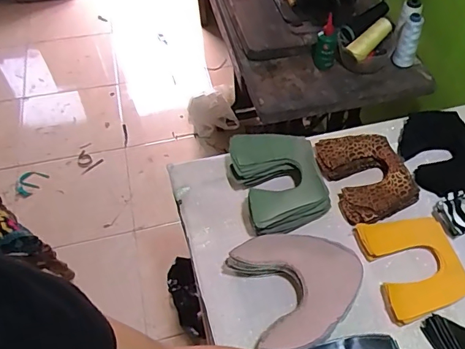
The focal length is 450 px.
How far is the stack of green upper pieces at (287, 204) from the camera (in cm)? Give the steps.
Opposite edges: (231, 180), (324, 181)
Physical size ≈ 15.1 cm
Size in pixels = √((324 − 231)² + (181 − 180)²) = 93 px
Depth = focal length × physical size / size in pixels = 450 × 15.1 / 93 = 73.1 cm
